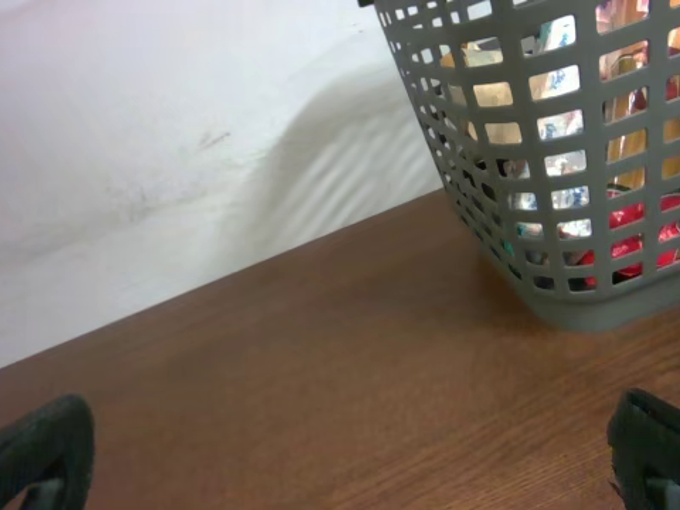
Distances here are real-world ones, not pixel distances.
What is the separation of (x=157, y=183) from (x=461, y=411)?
17.86 inches

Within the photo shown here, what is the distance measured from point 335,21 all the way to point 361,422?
44.8 centimetres

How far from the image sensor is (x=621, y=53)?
0.720 feet

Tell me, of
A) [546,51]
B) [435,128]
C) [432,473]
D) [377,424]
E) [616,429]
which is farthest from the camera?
[435,128]

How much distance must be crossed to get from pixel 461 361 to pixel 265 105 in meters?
0.388

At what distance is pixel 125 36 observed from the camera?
51.7 centimetres

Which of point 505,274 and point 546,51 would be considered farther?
point 505,274

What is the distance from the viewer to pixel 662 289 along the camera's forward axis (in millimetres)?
304

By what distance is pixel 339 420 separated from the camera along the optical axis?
34.1 centimetres

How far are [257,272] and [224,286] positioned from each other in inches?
1.78

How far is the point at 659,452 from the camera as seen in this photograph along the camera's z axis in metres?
0.073

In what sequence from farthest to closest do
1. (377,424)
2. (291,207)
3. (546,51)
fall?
(291,207), (377,424), (546,51)

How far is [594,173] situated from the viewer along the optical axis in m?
0.242

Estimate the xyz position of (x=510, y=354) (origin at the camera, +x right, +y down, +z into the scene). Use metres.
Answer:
(0.127, 0.075, 0.333)

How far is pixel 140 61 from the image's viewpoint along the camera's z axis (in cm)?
52.9

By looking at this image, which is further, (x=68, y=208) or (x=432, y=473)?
(x=68, y=208)

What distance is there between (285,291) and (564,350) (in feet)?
1.052

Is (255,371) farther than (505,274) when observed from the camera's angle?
Yes

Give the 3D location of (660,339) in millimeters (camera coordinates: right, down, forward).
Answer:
(218, 57, 294)

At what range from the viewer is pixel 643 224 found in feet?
0.870

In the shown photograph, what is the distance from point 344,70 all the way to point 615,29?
0.396m

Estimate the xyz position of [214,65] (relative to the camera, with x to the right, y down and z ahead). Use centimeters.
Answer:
(-14.3, -21.7, 54.1)

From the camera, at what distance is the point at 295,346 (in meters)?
0.442
